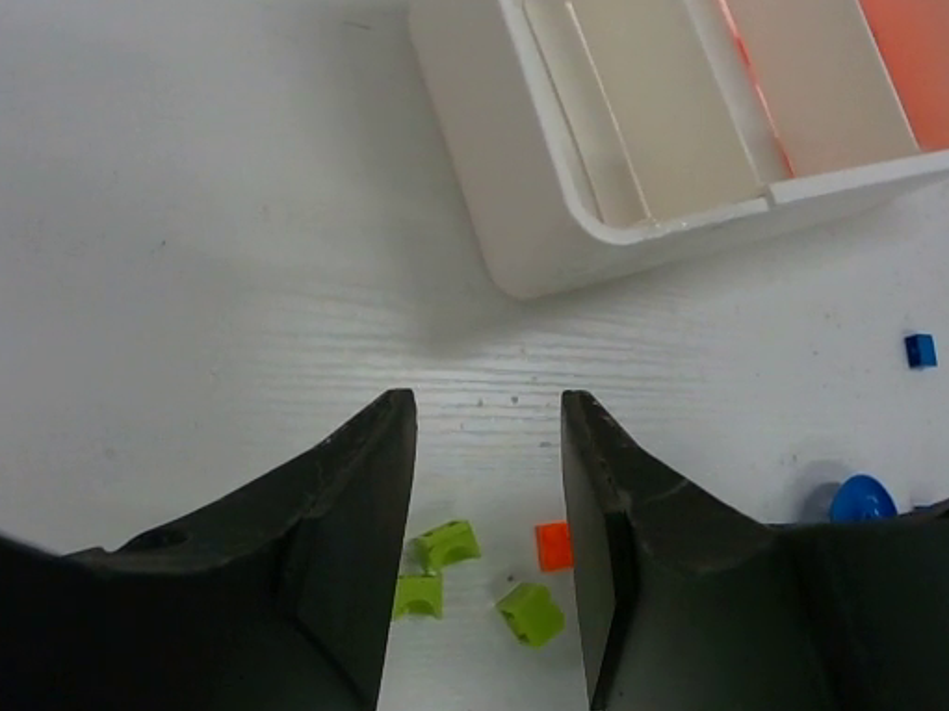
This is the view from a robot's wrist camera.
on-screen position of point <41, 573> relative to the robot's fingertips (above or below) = below
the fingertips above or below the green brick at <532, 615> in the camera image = above
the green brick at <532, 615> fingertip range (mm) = 120
